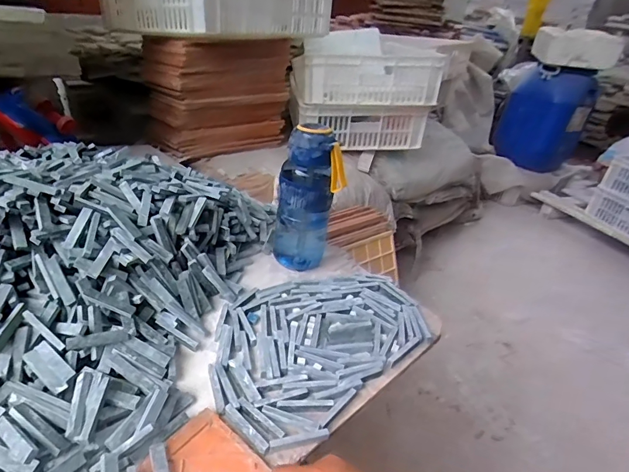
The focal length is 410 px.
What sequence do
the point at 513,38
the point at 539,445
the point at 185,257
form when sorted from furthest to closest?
the point at 513,38, the point at 539,445, the point at 185,257

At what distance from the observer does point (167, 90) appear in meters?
0.955

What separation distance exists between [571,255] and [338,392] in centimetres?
149.7

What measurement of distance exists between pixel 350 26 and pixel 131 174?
6.654 ft

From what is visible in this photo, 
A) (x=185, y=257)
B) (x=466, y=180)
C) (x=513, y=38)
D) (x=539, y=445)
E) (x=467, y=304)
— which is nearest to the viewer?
(x=185, y=257)

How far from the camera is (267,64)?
3.410 feet

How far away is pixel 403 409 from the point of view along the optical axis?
97.5 centimetres

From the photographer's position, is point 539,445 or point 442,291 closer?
point 539,445

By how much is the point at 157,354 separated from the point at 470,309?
112.9 cm

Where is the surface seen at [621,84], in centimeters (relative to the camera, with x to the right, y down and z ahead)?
(150.4, -74.6, 211.8)

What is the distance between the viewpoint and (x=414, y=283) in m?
1.385

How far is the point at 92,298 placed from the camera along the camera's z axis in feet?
1.506

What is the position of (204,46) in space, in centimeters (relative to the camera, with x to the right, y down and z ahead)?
(-24.3, -41.6, 88.4)

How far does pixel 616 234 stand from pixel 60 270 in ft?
6.146

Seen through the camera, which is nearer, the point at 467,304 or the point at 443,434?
the point at 443,434

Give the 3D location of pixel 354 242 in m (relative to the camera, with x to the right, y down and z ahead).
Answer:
(0.099, 0.015, 1.054)

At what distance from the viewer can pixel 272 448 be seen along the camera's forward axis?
39.8cm

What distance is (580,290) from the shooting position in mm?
1444

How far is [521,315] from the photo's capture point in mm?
1326

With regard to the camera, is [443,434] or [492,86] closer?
[443,434]

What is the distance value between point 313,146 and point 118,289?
30.6 centimetres

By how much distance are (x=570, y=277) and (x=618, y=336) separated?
0.258 m

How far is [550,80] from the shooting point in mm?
1753
